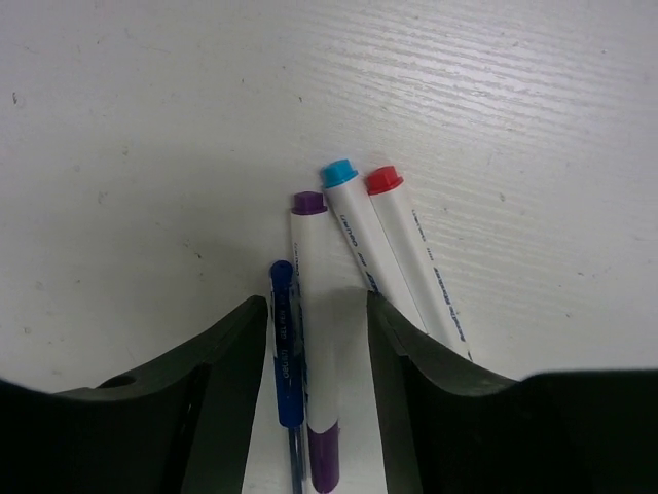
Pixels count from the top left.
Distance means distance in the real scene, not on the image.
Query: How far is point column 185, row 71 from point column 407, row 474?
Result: 132 millimetres
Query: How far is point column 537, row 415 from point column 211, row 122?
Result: 133 millimetres
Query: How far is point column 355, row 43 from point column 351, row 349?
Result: 110 millimetres
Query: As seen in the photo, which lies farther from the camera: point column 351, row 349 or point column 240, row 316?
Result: It's point column 351, row 349.
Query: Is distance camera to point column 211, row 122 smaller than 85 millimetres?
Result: no
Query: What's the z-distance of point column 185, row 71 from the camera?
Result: About 134 millimetres.
